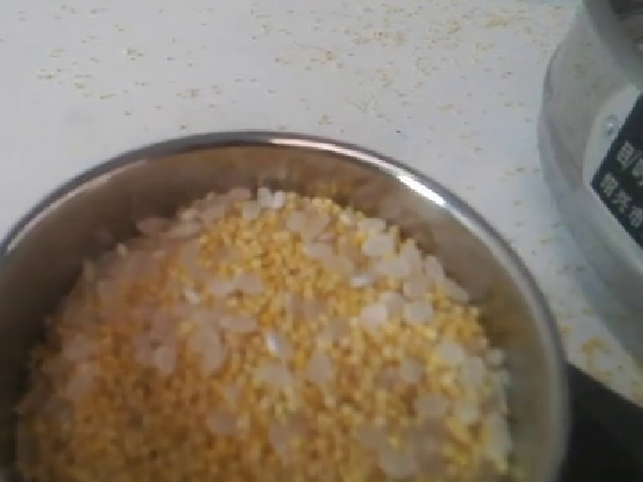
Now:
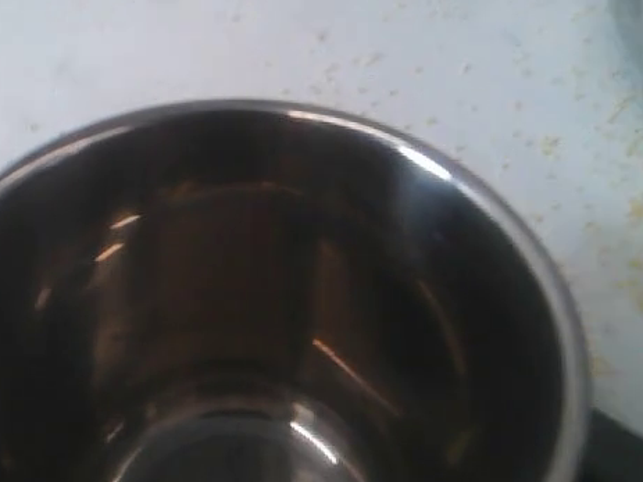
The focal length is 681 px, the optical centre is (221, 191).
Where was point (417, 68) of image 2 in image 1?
hidden
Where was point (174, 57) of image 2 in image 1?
hidden
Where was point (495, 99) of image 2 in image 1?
hidden
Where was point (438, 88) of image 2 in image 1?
hidden
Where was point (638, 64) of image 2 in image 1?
[571, 231]
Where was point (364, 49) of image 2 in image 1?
hidden
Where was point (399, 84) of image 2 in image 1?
hidden
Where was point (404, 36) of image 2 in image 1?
hidden
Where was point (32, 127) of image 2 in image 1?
out of view
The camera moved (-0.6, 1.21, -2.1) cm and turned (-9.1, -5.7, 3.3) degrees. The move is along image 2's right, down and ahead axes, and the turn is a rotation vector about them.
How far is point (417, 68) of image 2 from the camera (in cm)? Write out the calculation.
Match in image 1: hidden, so can't triangulate
Estimated depth ≈ 20.9 cm
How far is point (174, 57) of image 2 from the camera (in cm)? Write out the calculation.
Match in image 1: hidden, so can't triangulate
Estimated depth ≈ 22.5 cm
